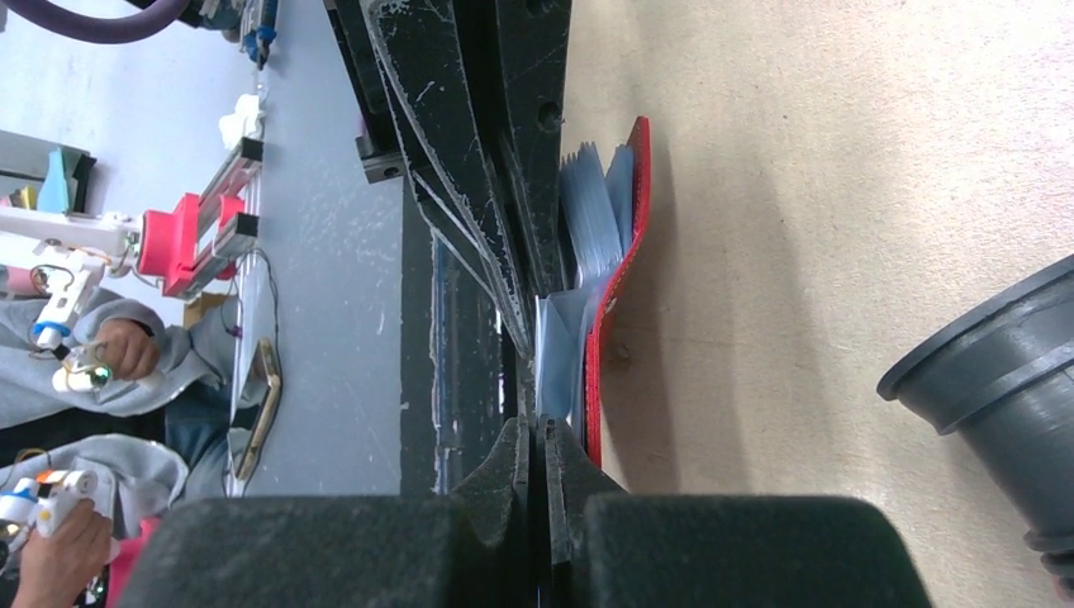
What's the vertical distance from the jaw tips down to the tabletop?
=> The drop is 9.9 cm.
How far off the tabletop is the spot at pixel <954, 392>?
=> It's 6.7 cm up.
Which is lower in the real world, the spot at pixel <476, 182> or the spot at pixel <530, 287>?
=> The spot at pixel <530, 287> is lower.
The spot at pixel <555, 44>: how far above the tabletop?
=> Its height is 10.2 cm.
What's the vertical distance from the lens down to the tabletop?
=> It's 20.0 cm up.
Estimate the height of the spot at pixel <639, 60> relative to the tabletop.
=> It's 0.0 cm up.
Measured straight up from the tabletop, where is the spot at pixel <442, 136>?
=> Its height is 12.0 cm.
